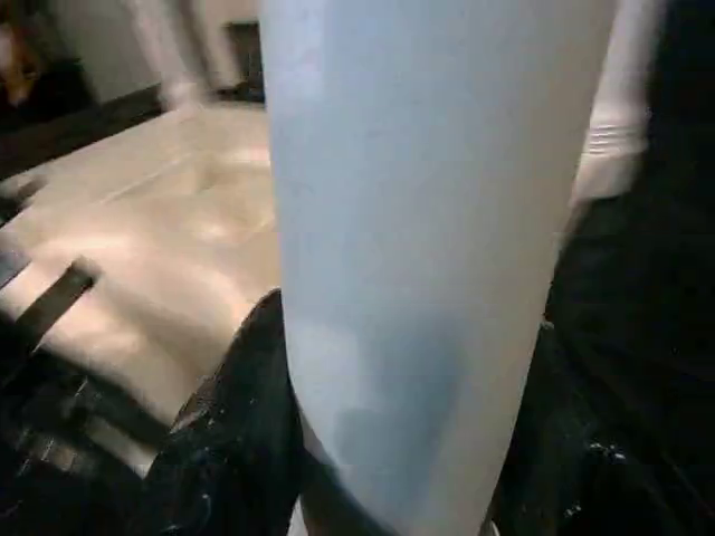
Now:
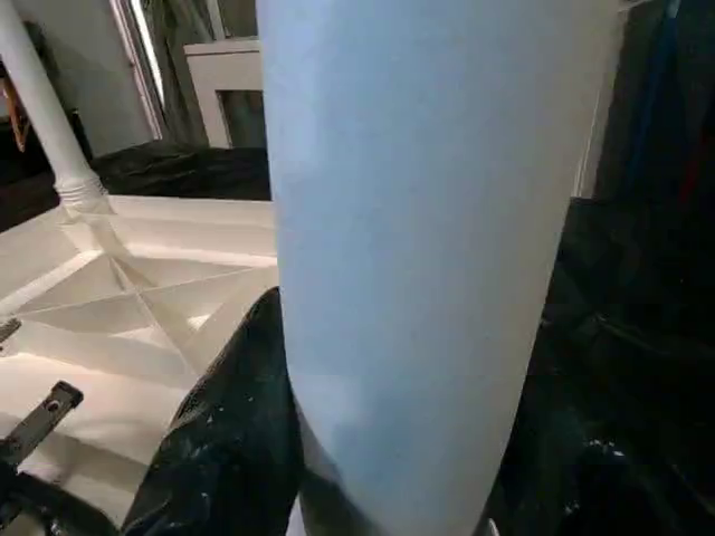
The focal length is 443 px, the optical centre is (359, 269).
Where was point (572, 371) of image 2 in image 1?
on the gripper
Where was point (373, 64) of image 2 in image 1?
out of view
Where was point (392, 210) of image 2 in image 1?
out of view
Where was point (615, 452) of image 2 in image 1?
on the gripper
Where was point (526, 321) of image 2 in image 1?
on the gripper
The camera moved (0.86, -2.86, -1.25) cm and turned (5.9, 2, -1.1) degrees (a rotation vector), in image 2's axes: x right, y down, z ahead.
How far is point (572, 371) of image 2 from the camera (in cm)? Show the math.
Match in image 1: it moves with the camera, so can't triangulate
Estimated depth: about 6.8 cm
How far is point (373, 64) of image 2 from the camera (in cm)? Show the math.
Match in image 1: out of view, so can't triangulate
Estimated depth: about 4.3 cm
